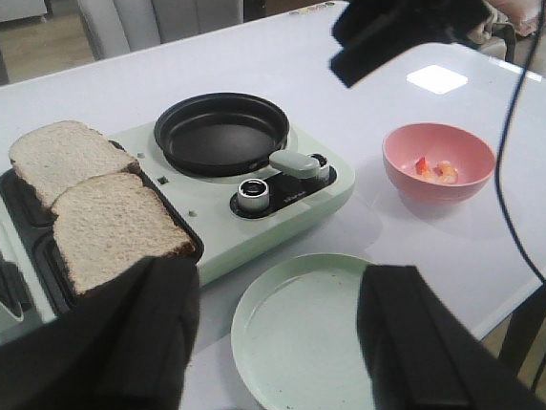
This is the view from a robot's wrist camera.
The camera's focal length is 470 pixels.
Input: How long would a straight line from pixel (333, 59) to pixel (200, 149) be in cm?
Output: 30.9
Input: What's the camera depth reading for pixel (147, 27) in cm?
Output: 134.8
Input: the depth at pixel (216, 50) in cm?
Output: 94.1
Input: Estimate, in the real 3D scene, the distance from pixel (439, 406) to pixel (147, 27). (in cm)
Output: 144.0
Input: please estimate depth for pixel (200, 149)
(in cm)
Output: 58.1
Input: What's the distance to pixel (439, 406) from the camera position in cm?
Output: 7.1
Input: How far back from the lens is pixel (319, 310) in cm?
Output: 46.7
